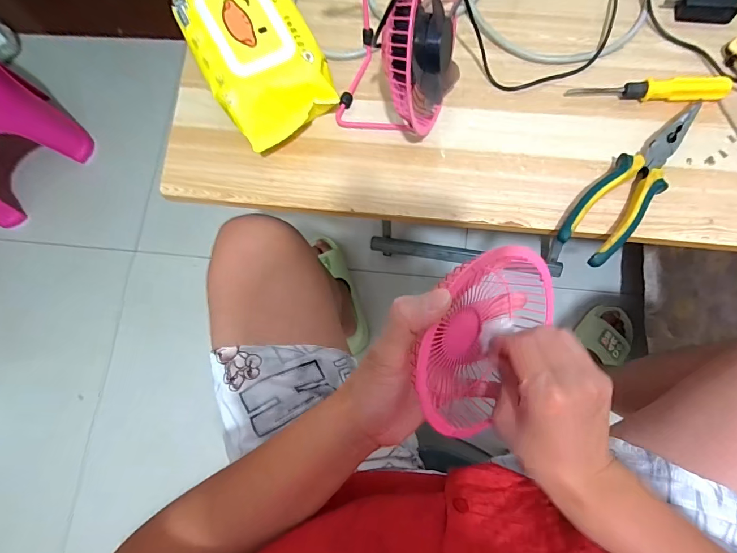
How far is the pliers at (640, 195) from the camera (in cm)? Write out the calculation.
Edge pixels: (692, 123), (589, 259)
True span parallel to the image plane ≈ 16.2 cm
Span in the image = √((692 − 589)² + (259 − 123)²) = 171 px
Focal length ≈ 380 px
Distance from the camera = focal length × true span / span in the image = 380 × 16.2 / 171 = 36.0 cm
